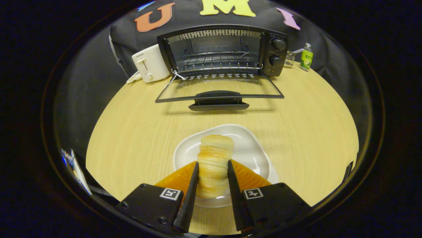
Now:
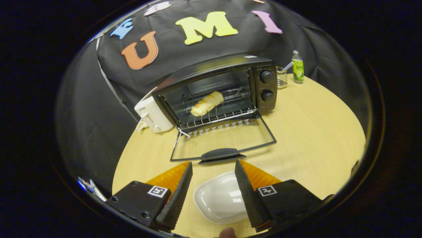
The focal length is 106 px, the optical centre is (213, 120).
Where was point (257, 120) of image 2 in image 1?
[261, 80]
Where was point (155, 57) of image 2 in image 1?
[165, 22]
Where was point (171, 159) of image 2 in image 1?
[157, 99]
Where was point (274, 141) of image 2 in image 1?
[280, 95]
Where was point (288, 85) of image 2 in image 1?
[293, 67]
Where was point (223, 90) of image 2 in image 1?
[229, 52]
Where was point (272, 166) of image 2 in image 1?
[276, 126]
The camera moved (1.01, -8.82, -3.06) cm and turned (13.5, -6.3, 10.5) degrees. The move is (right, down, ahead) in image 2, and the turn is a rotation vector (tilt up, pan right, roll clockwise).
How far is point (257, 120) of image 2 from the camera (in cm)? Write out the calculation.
Match in image 1: (261, 80)
Lens distortion: too large to triangulate
Depth ≈ 30.3 cm
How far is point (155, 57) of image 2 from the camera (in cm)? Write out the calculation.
Match in image 1: (165, 22)
Lens distortion: too large to triangulate
Depth ≈ 49.3 cm
